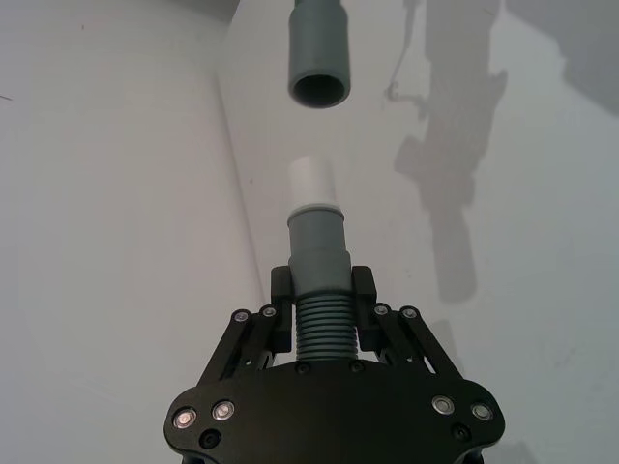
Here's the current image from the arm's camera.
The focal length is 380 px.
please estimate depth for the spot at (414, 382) 10.0 centimeters.
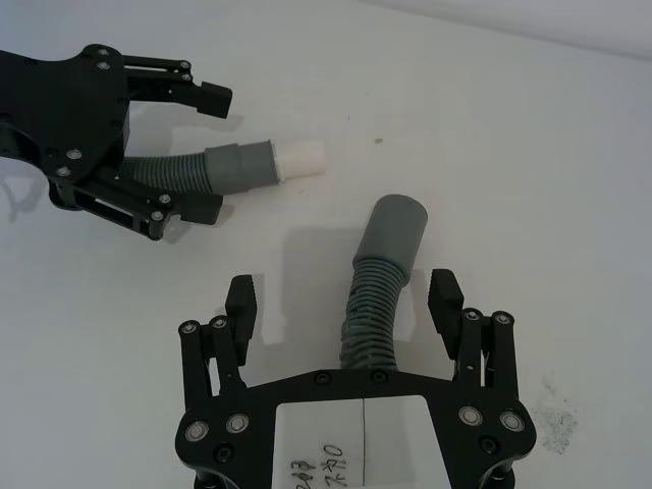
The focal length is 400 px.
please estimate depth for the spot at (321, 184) 21.8 centimeters.
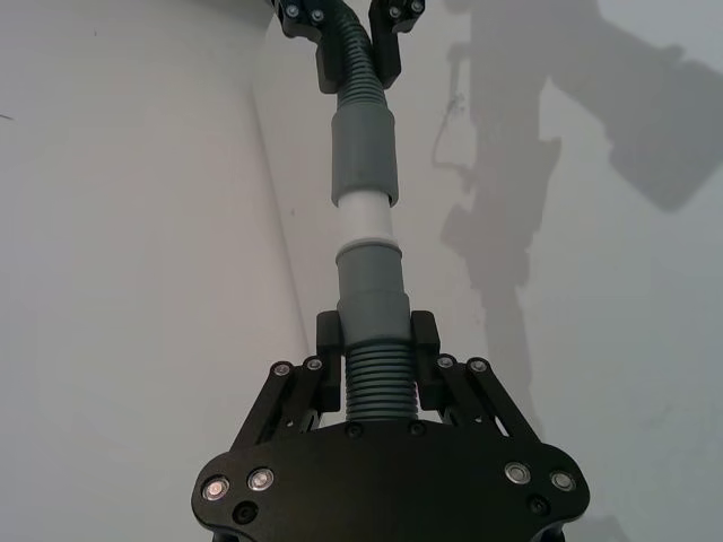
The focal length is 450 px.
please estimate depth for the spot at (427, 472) 9.4 centimeters.
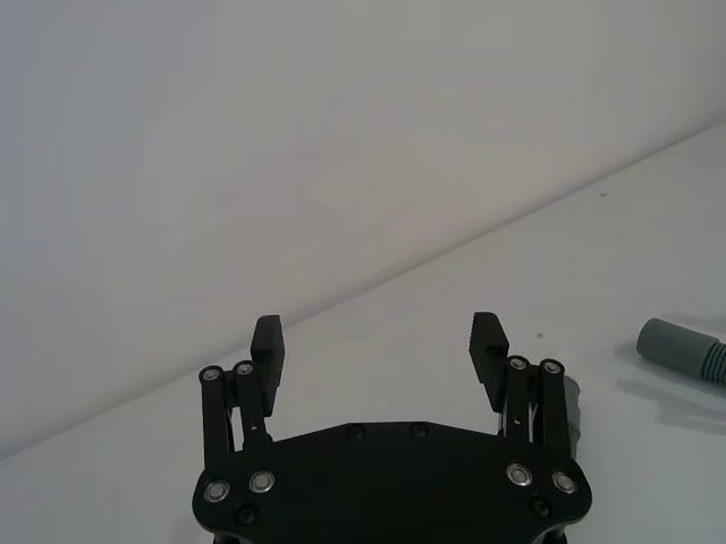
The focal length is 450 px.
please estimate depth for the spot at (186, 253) 32.5 centimeters.
